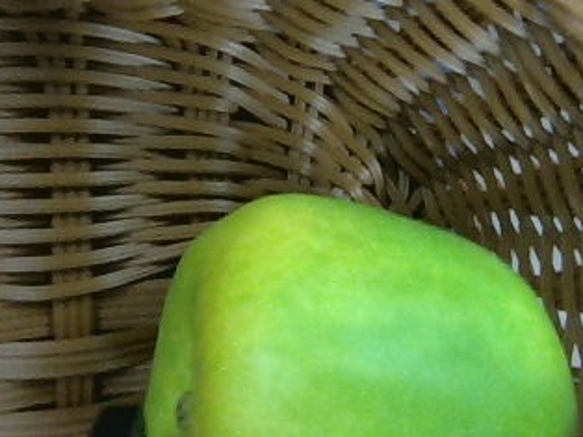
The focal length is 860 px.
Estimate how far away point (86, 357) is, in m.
0.19
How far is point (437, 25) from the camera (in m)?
0.18
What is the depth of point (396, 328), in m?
0.15
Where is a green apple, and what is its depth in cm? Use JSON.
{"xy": [362, 397], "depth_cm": 14.2}
